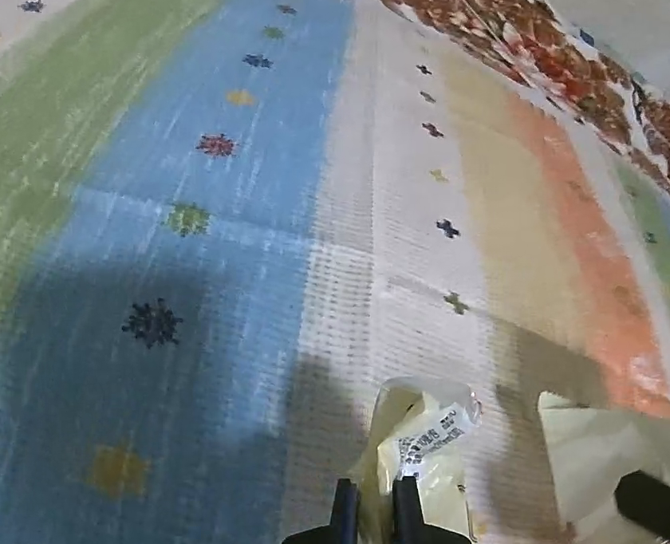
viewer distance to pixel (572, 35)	765 mm
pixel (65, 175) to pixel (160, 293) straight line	82 mm
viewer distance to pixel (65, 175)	205 mm
